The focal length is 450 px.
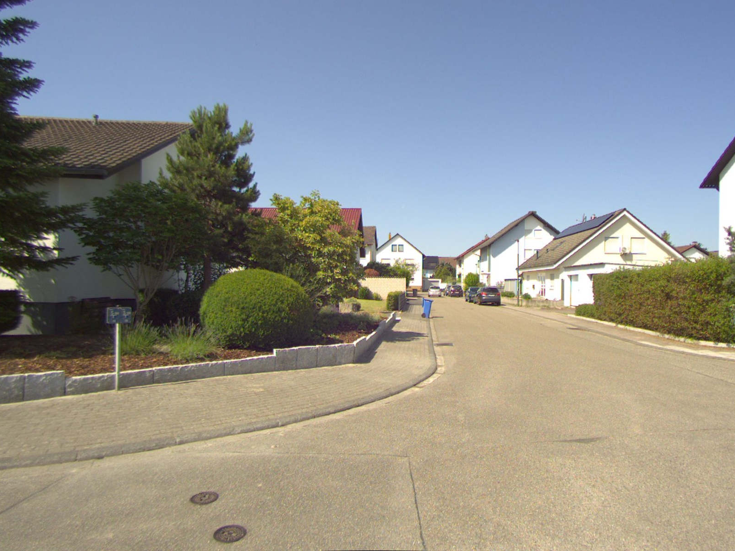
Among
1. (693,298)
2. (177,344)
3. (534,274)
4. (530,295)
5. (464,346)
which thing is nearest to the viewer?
(177,344)

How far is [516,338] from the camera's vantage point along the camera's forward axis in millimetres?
12876

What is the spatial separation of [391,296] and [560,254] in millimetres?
18183

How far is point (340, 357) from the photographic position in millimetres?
8322

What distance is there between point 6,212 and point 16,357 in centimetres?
300

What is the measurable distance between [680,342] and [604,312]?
21.8 feet

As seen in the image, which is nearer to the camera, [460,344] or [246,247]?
[460,344]

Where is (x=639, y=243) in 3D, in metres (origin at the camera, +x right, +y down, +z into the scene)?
(22.11, -2.48, 36.38)

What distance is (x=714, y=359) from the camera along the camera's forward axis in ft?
32.3

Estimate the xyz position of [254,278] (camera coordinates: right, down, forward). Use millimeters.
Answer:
(-2146, 52, 8669)

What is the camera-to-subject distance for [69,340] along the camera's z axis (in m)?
8.66

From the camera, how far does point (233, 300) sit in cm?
824

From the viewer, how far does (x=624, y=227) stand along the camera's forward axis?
120 feet

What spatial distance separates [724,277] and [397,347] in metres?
8.47

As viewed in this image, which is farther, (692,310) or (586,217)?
(586,217)

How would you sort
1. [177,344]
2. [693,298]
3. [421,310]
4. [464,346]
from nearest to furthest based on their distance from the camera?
1. [177,344]
2. [464,346]
3. [693,298]
4. [421,310]

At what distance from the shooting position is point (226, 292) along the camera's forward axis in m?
8.33

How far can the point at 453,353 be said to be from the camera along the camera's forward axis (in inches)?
398

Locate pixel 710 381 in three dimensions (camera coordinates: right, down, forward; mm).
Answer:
(5736, 1704, 7439)

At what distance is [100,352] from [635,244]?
3932 centimetres

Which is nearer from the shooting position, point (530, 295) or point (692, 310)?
point (692, 310)

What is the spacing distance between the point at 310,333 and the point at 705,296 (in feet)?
35.5

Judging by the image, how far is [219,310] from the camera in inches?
324
